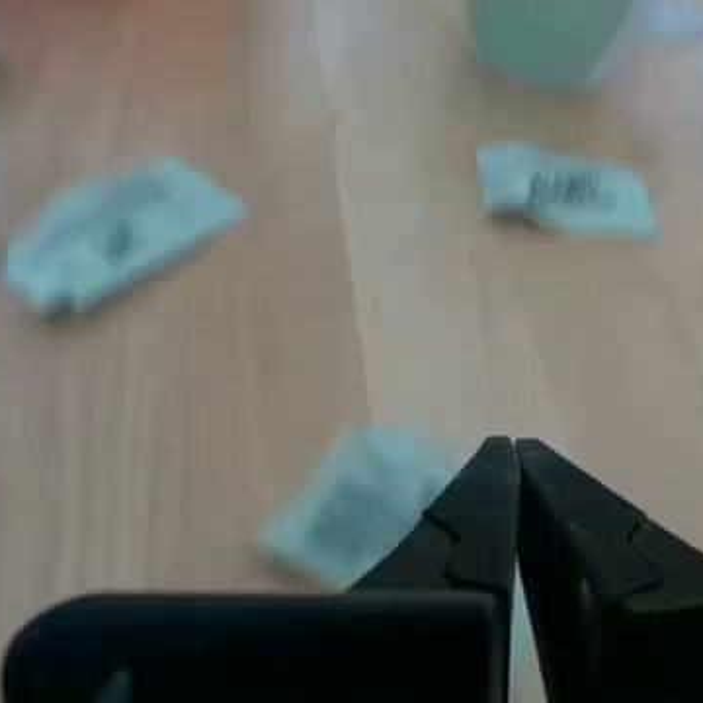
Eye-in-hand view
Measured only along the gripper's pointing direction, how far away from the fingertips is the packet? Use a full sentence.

The forward distance from the fingertips along the tool axis to the packet is 18 mm.

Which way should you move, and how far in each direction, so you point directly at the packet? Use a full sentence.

You point straight at the packet after moving 32 mm to the left and 21 mm down.

